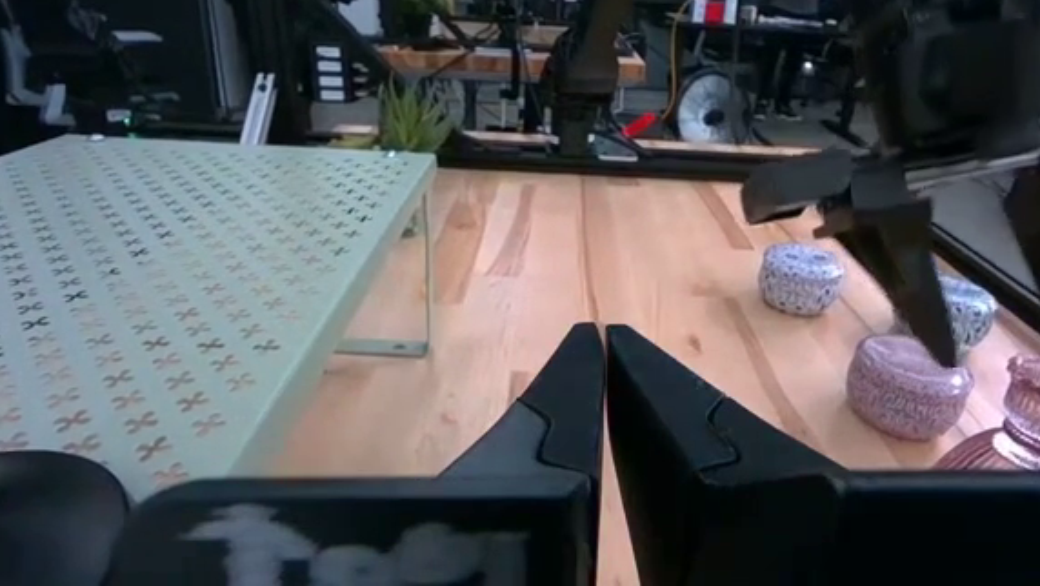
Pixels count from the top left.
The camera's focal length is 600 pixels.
### For this image, determine the depth of the round patterned lilac holder @ (800, 275). Roughly is fine.
45 centimeters

### Does the round patterned lilac holder @ (800, 275) stretch wider than 3 centimeters? Return a boolean.
true

